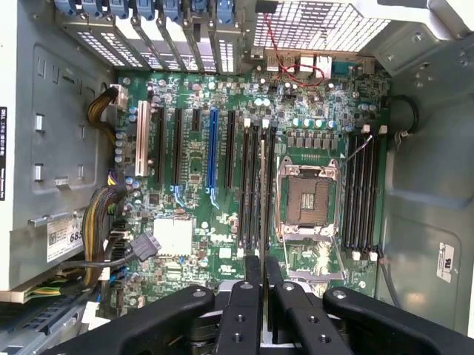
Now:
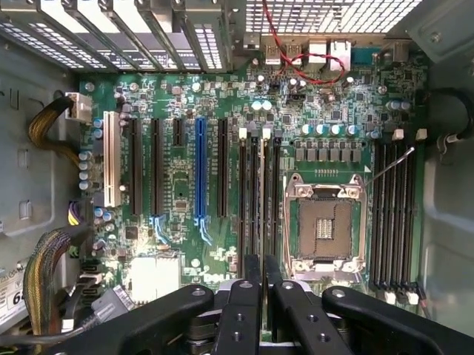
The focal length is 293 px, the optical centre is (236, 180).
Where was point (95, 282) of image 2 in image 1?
[123, 237]
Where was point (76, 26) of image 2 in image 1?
[133, 35]
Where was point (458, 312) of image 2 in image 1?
[403, 263]
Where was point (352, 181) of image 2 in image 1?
[330, 164]
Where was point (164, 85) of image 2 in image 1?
[186, 82]
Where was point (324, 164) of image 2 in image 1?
[308, 150]
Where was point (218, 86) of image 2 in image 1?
[229, 85]
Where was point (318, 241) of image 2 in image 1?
[302, 210]
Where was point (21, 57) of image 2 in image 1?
[84, 55]
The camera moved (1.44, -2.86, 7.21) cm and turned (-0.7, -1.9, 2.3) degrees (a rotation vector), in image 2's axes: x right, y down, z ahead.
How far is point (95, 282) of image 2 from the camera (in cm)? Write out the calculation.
In image 1: (123, 237)
Lens distortion: small
Without the rotation = (123, 237) rotated by (0.7, 1.9, -2.3) degrees = (137, 237)
Parallax in y = 237 - 282 = -45 px
Pixels from centre = 237 - 180 = 57 px
Depth = (focal length * move down - pixels from centre * move ahead) / parallax = (293 * (-2.86) - 57 * 7.21) / (-45) = (-837.98 - 410.97) / (-45) = -1248.95 / (-45) = 27.8 cm
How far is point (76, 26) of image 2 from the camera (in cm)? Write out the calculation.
In image 1: (133, 35)
Lens distortion: small
Without the rotation = (133, 35) rotated by (0.7, 1.9, -2.3) degrees = (137, 36)
Parallax in x = 137 - 76 = 61 px
Pixels from centre = 137 - 236 = -99 px
Depth = (focal length * move right - pixels from centre * move ahead) / parallax = (293 * 1.44 - (-99) * 7.21) / 61 = (421.92 - (-713.79)) / 61 = 1135.71 / 61 = 18.6 cm
